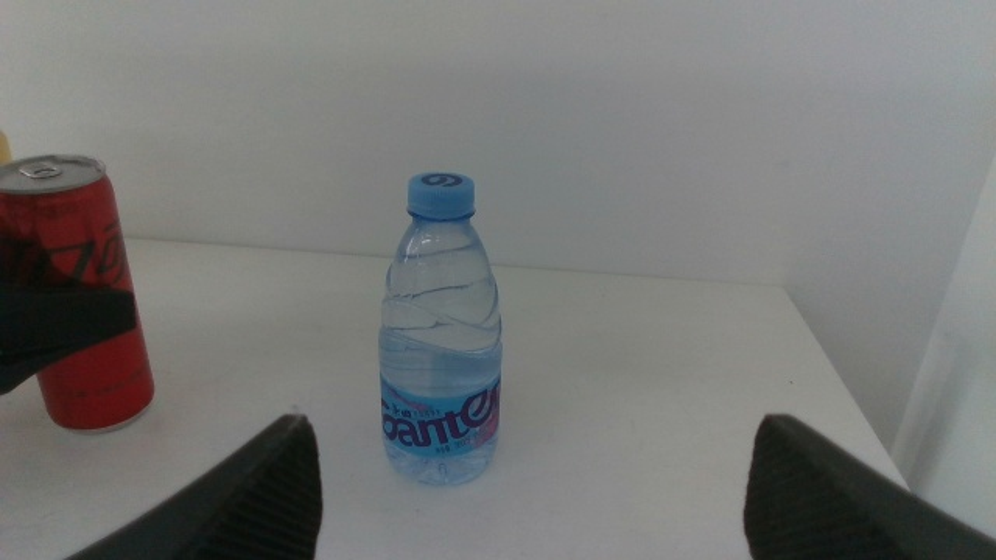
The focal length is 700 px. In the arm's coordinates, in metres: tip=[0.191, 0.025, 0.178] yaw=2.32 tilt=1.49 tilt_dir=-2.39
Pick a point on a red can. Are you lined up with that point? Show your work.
Red can: pixel (59, 224)
Spot straight below the gripper: below the image
Gap right in the image: about -0.215 m
Gap up in the image: about 0.224 m
Image right, in the arm's axes = (cos(yaw), sin(yaw)) = (cos(2.32), sin(2.32)) = (-0.681, 0.732)
Image up, in the arm's axes = (-sin(yaw), cos(yaw)) = (-0.732, -0.681)
Move = gap right * image right + gap up * image up = -0.215 * (-0.681, 0.732) + 0.224 * (-0.732, -0.681) = (-0.018, -0.310) m
Goal = tip + move = (0.191, 0.025) + (-0.018, -0.310) = (0.173, -0.285) m
Length of the move = sqrt((-0.018)^2 + (-0.310)^2) = 0.311 m
Lined up (within 0.02 m)? 0.311 >= 0.02, so no
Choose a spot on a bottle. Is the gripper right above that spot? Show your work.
Bottle: pixel (441, 318)
Spot straight below the gripper: below the image
Gap right in the image: about -0.029 m
Gap up in the image: about 0.201 m
Image right, in the arm's axes = (cos(yaw), sin(yaw)) = (cos(2.32), sin(2.32)) = (-0.681, 0.732)
Image up, in the arm's axes = (-sin(yaw), cos(yaw)) = (-0.732, -0.681)
Move = gap right * image right + gap up * image up = -0.029 * (-0.681, 0.732) + 0.201 * (-0.732, -0.681) = (-0.127, -0.158) m
Goal = tip + move = (0.191, 0.025) + (-0.127, -0.158) = (0.064, -0.133) m
Length of the move = sqrt((-0.127)^2 + (-0.158)^2) = 0.203 m
Lined up (within 0.02 m)? 0.203 >= 0.02, so no
